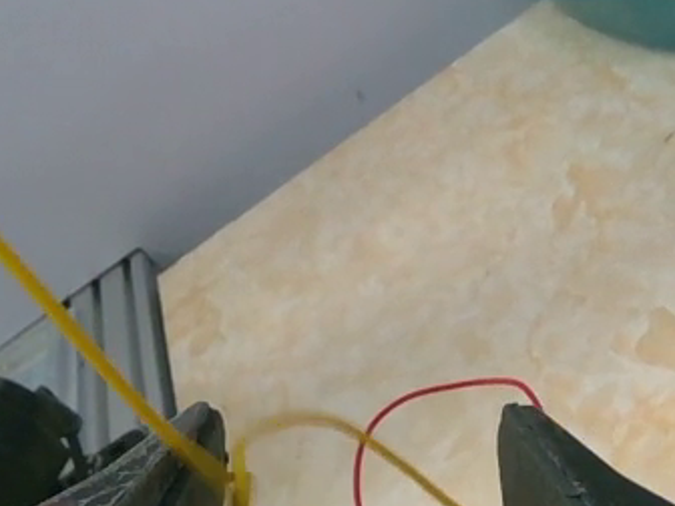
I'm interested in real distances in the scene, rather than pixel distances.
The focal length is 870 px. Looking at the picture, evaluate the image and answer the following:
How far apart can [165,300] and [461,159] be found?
0.23 m

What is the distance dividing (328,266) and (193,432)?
416 mm

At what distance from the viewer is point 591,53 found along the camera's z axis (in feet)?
1.77

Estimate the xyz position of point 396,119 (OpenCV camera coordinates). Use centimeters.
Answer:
(4.3, -9.3, 61.8)

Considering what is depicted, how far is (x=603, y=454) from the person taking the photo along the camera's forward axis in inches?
13.42

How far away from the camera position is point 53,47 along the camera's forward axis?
2.004ft

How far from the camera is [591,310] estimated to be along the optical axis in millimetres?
397

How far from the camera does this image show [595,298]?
40.0 centimetres

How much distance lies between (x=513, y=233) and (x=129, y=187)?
0.33 meters

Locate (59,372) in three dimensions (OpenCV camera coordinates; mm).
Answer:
(-198, 86, 631)

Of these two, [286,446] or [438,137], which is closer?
[286,446]

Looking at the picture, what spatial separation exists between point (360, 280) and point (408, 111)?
0.16m

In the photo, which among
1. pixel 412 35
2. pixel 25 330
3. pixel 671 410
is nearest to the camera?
pixel 671 410

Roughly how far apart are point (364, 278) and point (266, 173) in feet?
0.69

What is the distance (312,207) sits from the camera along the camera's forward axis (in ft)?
1.97

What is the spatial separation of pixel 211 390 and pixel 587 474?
1.416 ft

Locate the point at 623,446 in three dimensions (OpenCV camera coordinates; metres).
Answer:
(0.115, 0.078, 0.338)

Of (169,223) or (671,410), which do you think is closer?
(671,410)

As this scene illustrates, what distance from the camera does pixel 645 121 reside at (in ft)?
1.53

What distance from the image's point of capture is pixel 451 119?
1.897 feet

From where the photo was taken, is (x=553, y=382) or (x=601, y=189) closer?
(x=553, y=382)

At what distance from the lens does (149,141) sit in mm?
660

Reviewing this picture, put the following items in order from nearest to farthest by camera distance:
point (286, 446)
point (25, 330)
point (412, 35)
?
point (286, 446)
point (412, 35)
point (25, 330)
